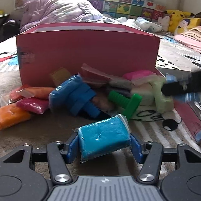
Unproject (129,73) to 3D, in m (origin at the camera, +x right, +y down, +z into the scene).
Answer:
(0.053, -0.048, 0.254)

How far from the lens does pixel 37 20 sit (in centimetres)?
100.4

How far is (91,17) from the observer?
106.7 centimetres

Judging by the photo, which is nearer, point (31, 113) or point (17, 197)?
point (17, 197)

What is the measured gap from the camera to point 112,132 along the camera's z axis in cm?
13.0

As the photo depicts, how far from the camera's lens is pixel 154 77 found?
0.227 metres

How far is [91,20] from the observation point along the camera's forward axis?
1.037 meters

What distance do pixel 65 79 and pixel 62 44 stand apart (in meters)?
0.061

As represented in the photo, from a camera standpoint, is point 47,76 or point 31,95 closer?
point 31,95

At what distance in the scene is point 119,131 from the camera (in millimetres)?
130

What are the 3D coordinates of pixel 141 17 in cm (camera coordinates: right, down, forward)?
(53.5, -109.6, 160.3)

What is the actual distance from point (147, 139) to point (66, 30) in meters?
0.203

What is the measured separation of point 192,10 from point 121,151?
2100 millimetres

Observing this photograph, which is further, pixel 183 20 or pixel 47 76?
pixel 183 20

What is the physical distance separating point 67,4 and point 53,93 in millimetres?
1225

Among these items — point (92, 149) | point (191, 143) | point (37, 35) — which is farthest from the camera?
point (37, 35)

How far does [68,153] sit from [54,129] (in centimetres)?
9.0

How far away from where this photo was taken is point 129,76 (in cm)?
24.2

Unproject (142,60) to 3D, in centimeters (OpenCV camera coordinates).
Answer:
(8.2, -7.8, 26.6)

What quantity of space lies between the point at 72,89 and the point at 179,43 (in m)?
1.150

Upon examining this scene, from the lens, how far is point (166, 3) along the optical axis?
1.502 metres

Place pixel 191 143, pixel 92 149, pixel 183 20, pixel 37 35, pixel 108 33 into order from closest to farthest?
pixel 92 149
pixel 191 143
pixel 37 35
pixel 108 33
pixel 183 20

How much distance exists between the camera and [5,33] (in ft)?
3.948
